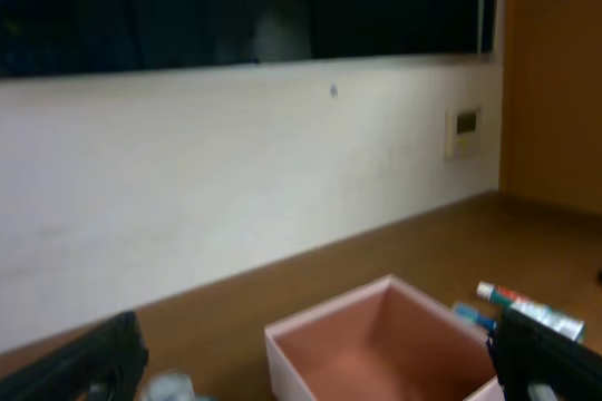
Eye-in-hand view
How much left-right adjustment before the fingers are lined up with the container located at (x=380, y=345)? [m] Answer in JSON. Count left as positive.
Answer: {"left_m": -0.082}
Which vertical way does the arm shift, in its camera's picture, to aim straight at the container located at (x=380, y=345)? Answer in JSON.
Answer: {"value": "down"}
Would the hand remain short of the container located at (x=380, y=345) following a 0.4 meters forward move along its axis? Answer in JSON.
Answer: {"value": false}
